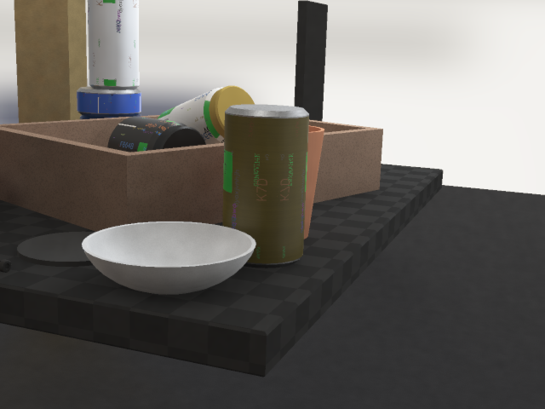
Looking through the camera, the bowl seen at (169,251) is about 573 mm away.
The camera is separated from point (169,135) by 795 mm.
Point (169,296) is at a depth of 504 mm.
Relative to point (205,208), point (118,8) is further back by 249 mm.
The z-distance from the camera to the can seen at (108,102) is 958 mm.
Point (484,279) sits 3008 mm from the camera.
